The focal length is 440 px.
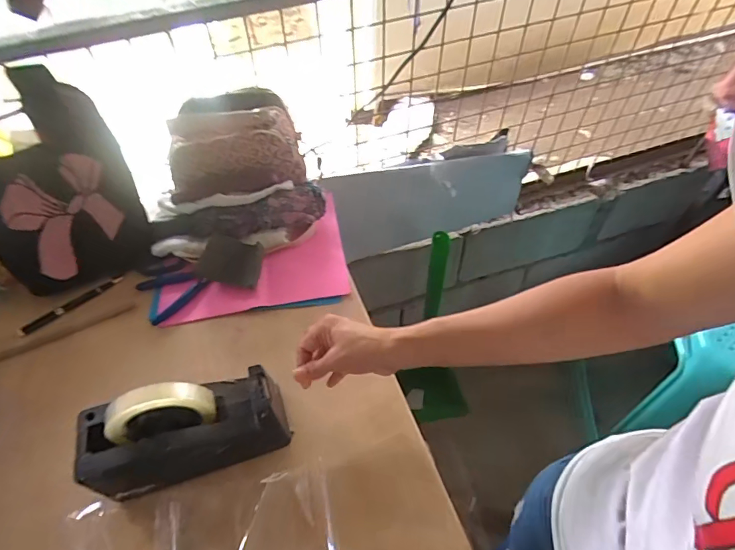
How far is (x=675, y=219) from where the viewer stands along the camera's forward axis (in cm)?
152.0

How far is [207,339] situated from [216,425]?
0.169 meters

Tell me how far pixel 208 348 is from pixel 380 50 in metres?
0.574

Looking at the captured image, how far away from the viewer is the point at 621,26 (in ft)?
3.288

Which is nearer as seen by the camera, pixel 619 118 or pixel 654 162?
pixel 619 118

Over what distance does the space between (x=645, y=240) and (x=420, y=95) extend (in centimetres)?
108.6

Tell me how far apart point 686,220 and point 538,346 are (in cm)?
144.0

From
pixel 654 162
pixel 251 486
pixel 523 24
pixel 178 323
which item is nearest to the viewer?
pixel 251 486

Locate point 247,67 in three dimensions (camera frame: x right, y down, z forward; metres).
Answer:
(-0.203, -0.352, 0.735)

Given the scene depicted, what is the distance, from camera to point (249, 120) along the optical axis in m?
0.648

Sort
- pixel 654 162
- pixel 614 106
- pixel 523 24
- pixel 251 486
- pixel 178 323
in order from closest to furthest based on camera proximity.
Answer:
pixel 251 486 < pixel 178 323 < pixel 523 24 < pixel 614 106 < pixel 654 162

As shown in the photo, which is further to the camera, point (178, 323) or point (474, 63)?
point (474, 63)

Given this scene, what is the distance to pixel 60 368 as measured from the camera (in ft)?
1.873

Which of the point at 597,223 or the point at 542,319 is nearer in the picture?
the point at 542,319

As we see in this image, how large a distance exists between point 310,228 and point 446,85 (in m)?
0.442

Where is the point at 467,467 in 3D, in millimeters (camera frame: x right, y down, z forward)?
(297, 575, 1354)

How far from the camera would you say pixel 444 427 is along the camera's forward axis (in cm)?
140.4

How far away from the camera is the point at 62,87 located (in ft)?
1.967

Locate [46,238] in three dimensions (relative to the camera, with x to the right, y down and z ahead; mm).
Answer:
(-485, -56, 637)

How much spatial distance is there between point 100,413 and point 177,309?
0.206 m

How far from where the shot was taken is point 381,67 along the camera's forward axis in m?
0.802

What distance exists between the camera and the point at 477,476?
1341mm

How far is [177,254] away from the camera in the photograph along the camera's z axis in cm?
67.1
